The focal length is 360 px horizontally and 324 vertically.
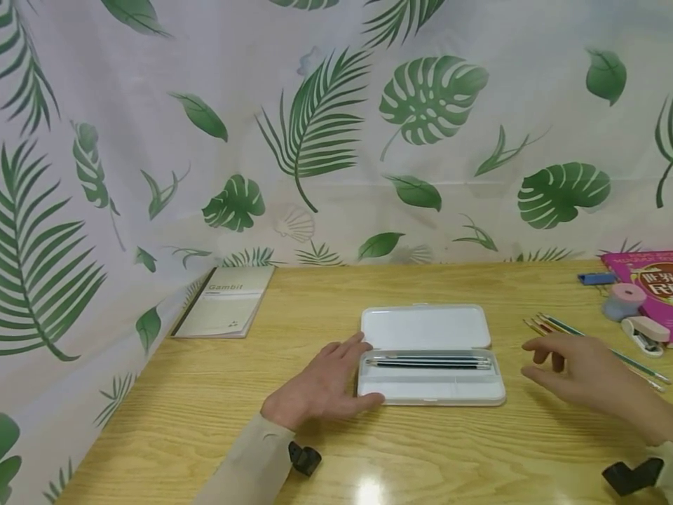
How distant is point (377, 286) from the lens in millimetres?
712

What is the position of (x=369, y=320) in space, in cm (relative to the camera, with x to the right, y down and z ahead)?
(5.5, 12.6, 60.3)

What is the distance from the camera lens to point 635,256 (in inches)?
25.47

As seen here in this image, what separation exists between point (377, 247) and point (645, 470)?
510 mm

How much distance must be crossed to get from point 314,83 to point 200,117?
0.17 m

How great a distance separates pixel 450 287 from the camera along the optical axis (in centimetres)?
68.3

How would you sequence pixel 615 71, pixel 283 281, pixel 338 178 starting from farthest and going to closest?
pixel 283 281
pixel 338 178
pixel 615 71

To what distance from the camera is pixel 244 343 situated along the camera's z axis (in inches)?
25.17

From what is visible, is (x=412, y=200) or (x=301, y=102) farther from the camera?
(x=412, y=200)

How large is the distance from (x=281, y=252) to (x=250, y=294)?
116 millimetres

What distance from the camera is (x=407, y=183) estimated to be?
0.60 meters

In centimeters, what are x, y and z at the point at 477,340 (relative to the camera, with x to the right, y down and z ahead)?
(21.7, 14.9, 54.7)

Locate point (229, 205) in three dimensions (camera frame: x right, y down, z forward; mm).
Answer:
(-204, -100, 704)

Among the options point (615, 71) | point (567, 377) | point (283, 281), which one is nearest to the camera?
point (567, 377)

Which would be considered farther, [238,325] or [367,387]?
[238,325]

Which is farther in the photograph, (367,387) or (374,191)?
(374,191)

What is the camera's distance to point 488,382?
19.48 inches

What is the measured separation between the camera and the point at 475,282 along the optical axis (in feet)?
2.25

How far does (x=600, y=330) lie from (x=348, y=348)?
398 millimetres

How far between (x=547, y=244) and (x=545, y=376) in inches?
13.36

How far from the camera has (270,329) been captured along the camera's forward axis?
656 mm

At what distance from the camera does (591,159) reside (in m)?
0.54

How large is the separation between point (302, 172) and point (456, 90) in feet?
0.90
